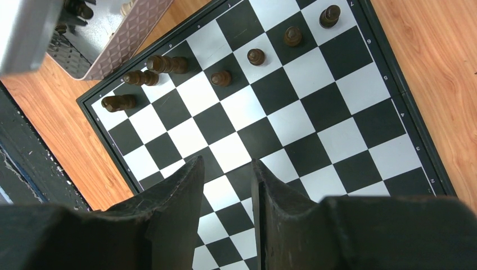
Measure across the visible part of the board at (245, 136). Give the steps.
Physical size ≈ 31.2 cm
Endpoints: (131, 187), (399, 69)
Size in the image = sqrt((399 - 131)^2 + (187 - 69)^2) = 293 px
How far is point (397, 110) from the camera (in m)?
0.216
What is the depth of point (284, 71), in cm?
22.8
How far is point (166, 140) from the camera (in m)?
0.274
